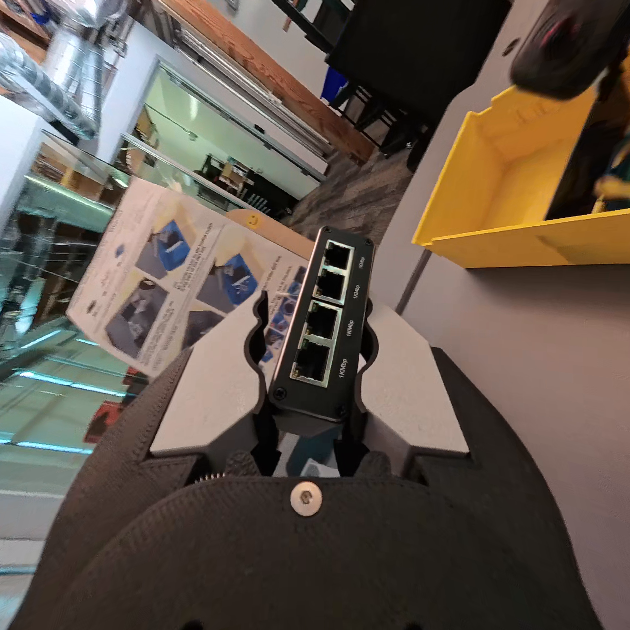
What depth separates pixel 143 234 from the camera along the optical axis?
438mm

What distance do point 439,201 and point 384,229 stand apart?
69.58 inches

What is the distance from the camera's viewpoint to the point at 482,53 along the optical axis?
0.760 m

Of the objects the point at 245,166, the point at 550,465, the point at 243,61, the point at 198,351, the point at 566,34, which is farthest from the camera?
the point at 245,166

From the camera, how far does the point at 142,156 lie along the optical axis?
375.7 cm

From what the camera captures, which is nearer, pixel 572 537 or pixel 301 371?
pixel 301 371

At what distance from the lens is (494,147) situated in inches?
15.64

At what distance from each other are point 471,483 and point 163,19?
188.66 inches

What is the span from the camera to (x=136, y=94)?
303.7 cm

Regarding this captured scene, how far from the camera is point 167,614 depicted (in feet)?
0.125

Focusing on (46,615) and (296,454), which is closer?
(46,615)

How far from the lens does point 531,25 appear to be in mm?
541

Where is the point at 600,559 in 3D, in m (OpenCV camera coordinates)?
(0.217, 0.186, 0.201)

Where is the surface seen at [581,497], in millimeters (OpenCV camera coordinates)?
(223, 152, 221)

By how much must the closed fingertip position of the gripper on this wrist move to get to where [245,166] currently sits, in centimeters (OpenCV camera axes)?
(-123.0, -261.8, 453.3)

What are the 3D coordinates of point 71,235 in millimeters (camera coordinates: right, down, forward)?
(-3785, -1230, 4101)

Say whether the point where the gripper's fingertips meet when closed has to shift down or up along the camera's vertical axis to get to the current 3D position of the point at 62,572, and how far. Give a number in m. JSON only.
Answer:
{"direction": "down", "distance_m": 0.058}

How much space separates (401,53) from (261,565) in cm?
105.3

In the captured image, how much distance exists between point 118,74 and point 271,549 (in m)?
4.532

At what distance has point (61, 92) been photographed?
2.105 m

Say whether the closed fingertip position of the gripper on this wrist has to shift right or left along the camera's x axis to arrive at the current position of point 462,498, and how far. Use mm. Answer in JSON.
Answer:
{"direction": "right", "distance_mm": 30}

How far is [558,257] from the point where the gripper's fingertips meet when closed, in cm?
29.4

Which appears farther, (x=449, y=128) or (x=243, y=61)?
(x=243, y=61)

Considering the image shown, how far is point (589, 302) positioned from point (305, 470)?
1.290 ft

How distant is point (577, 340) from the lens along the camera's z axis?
10.38 inches

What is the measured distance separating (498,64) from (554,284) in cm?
59.9

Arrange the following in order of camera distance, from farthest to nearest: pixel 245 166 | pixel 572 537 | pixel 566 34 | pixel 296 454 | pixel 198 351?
pixel 245 166 → pixel 296 454 → pixel 572 537 → pixel 566 34 → pixel 198 351
